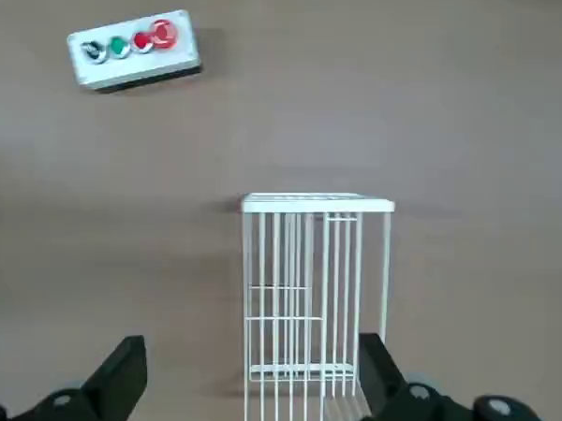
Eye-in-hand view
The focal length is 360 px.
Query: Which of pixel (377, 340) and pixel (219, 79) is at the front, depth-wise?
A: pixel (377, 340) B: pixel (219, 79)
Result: A
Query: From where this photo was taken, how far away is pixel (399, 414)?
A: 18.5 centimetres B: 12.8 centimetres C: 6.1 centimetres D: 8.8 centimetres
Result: D
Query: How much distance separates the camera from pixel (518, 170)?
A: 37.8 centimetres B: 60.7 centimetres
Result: B
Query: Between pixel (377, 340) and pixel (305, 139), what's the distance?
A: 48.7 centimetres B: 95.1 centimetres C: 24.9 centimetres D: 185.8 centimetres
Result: A
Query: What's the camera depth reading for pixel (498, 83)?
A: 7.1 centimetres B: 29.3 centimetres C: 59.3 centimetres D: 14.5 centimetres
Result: C
